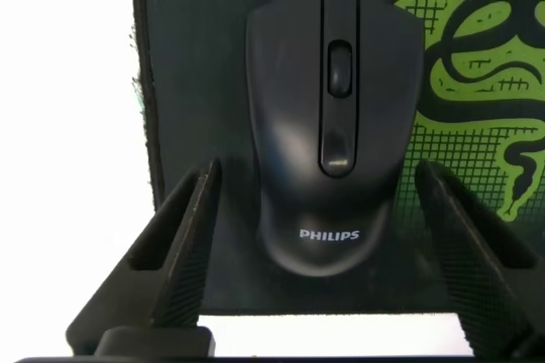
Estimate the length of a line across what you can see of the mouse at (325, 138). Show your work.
Physical size ≈ 4.8 cm
Opposite edges: (253, 138), (409, 138)
Apparent size = 409 − 253 = 156 px
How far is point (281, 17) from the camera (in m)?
0.090
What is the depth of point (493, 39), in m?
0.124
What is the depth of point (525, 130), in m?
0.137
